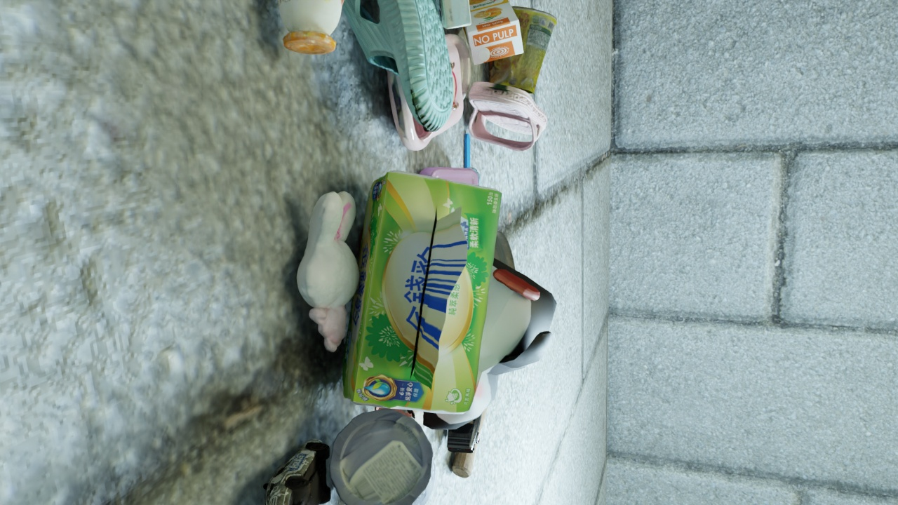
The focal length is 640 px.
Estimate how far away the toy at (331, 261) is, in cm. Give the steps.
Edges: (327, 192), (327, 350)
Real size ≈ 12.5 cm
Apparent size = 350 - 192 = 158 px
Depth = focal length * real size / apparent size = 640 * 12.5 / 158 = 50.6 cm
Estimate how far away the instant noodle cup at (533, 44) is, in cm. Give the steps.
Edges: (533, 8), (508, 85)
Real size ≈ 11.8 cm
Apparent size = sqrt((533 - 508)^2 + (85 - 8)^2) = 81 px
Depth = focal length * real size / apparent size = 640 * 11.8 / 81 = 93.2 cm
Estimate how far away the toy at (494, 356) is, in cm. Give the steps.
Edges: (521, 273), (449, 430)
Real size ≈ 18.0 cm
Apparent size = sqrt((521 - 449)^2 + (430 - 273)^2) = 173 px
Depth = focal length * real size / apparent size = 640 * 18.0 / 173 = 66.6 cm
